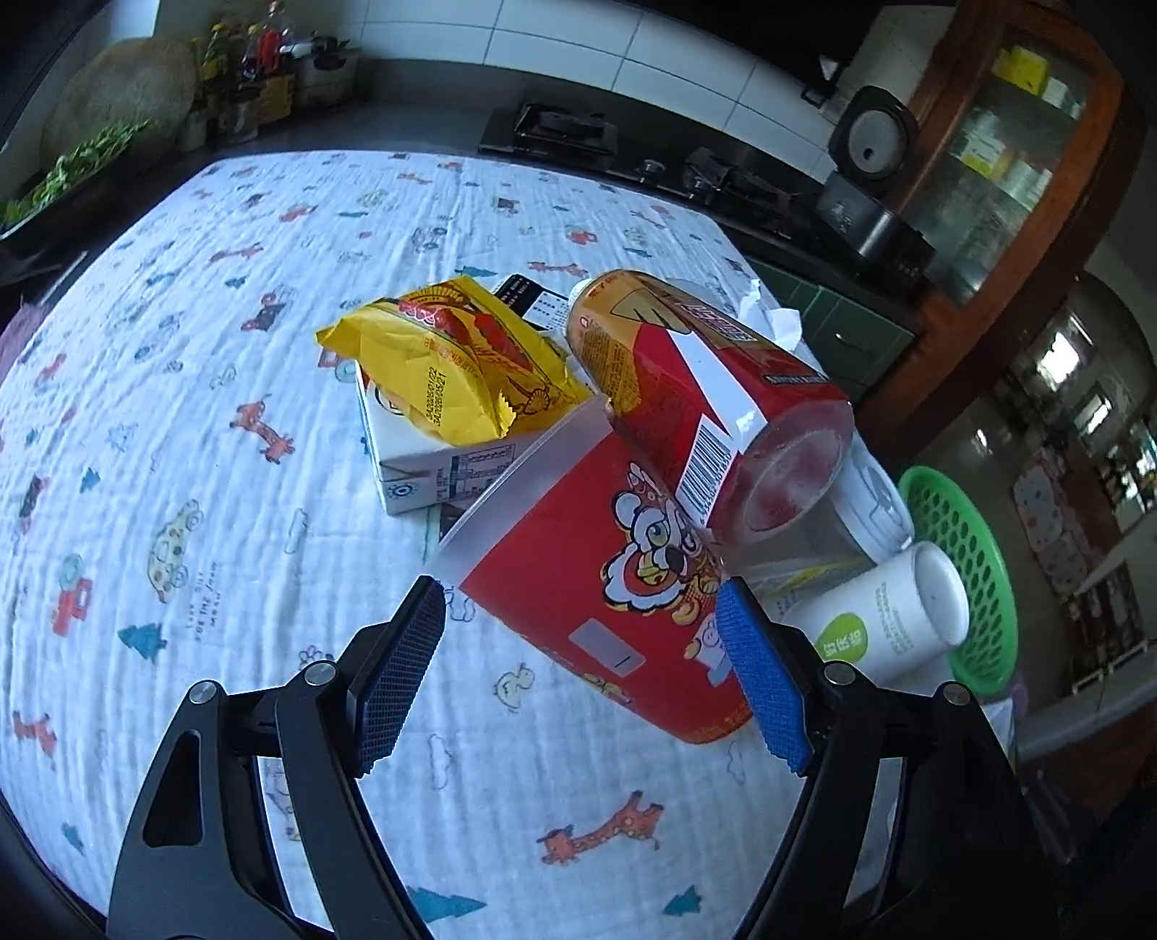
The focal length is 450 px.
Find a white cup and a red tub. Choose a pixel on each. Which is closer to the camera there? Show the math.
White cup: pixel (890, 615), depth ≈ 14.6 cm
Red tub: pixel (601, 579), depth ≈ 12.2 cm
Depths: 12.2 < 14.6
Answer: red tub
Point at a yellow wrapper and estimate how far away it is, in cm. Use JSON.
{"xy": [449, 369], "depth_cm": 13.8}
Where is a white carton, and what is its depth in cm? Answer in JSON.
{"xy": [420, 463], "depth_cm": 16.4}
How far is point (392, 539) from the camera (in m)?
0.18
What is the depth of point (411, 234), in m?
0.33
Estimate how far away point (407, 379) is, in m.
0.15
